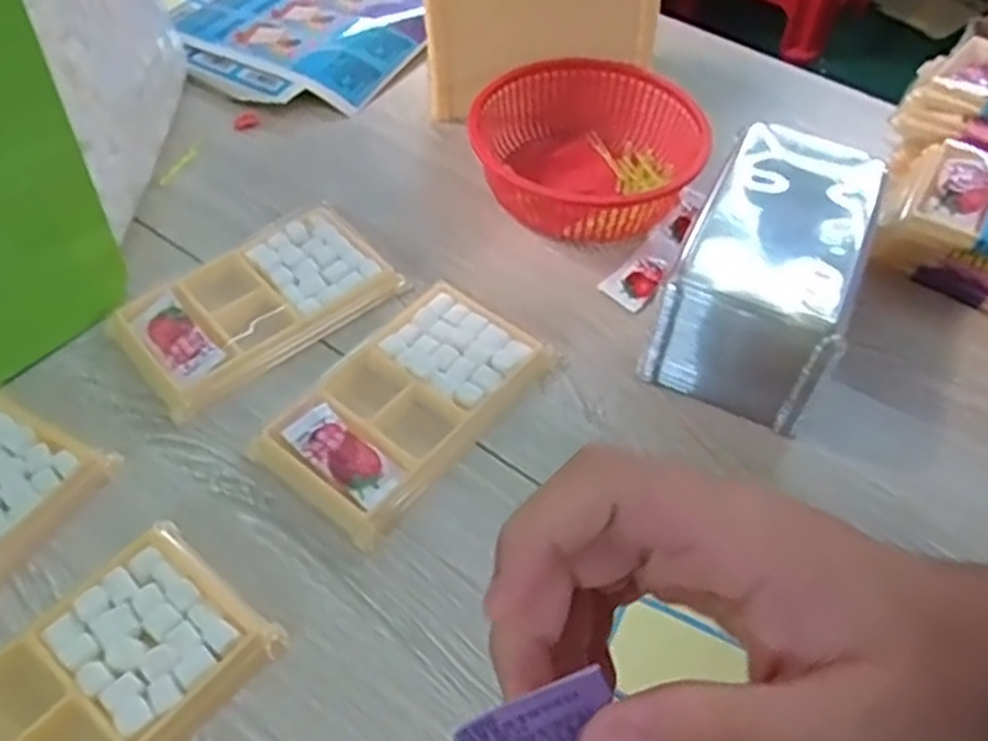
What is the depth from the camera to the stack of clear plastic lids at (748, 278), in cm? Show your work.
Edge pixels: (826, 138), (720, 406)
True size parallel to the image plane ≈ 14.5 cm
Size in pixels = √((826 − 720)² + (406 − 138)²) = 288 px
Focal length ≈ 820 px
Distance from the camera = focal length × true size ÷ size in pixels = 820 × 14.5 ÷ 288 = 41.3 cm
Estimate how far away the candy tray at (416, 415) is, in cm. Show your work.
Edge pixels: (492, 311), (306, 500)
True size parallel to the image plane ≈ 12.7 cm
Size in pixels = √((492 − 306)² + (500 − 311)²) = 265 px
Distance from the camera = focal length × true size ÷ size in pixels = 820 × 12.7 ÷ 265 = 39.3 cm
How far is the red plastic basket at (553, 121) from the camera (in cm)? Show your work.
Edge pixels: (468, 139), (713, 139)
True size parallel to the image plane ≈ 14.8 cm
Size in pixels = 713 − 468 = 245 px
Distance from the camera = focal length × true size ÷ size in pixels = 820 × 14.8 ÷ 245 = 49.5 cm
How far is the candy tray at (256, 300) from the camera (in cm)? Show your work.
Edge pixels: (138, 369), (362, 237)
True size parallel to the image plane ≈ 13.7 cm
Size in pixels = √((362 − 138)² + (369 − 237)²) = 260 px
Distance from the camera = focal length × true size ÷ size in pixels = 820 × 13.7 ÷ 260 = 43.2 cm
